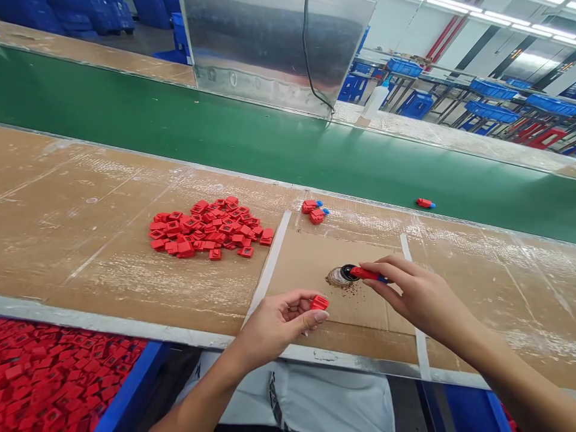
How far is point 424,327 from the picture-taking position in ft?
0.65

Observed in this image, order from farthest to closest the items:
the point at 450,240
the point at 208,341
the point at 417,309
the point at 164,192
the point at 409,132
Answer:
the point at 409,132
the point at 450,240
the point at 164,192
the point at 208,341
the point at 417,309

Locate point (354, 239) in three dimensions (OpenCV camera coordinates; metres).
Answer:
(0.139, 0.067, 0.398)

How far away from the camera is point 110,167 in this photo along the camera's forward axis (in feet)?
1.44

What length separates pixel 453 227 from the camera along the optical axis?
1.621 ft

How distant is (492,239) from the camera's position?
489mm

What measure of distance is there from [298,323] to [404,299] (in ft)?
0.43

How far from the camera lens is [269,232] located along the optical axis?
1.183 ft

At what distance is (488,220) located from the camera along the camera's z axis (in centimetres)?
62.9

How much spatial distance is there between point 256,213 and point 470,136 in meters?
1.48

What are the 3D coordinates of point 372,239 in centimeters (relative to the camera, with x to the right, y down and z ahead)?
(18.3, 6.6, 41.0)

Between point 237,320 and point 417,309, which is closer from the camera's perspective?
point 417,309

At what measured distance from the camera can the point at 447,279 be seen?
1.235 feet

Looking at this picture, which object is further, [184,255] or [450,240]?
[450,240]

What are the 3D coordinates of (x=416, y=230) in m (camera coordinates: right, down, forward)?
(0.311, 0.047, 0.454)

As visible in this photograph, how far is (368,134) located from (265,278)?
3.186 feet

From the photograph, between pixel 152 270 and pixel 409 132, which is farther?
pixel 409 132

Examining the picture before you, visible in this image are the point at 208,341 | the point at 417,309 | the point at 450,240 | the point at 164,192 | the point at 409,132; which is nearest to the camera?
the point at 417,309

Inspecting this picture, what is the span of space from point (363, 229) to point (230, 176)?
356mm

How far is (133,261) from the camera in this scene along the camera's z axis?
0.30 metres

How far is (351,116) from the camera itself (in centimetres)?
98.7

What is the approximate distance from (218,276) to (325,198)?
324mm

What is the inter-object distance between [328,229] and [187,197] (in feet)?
1.03
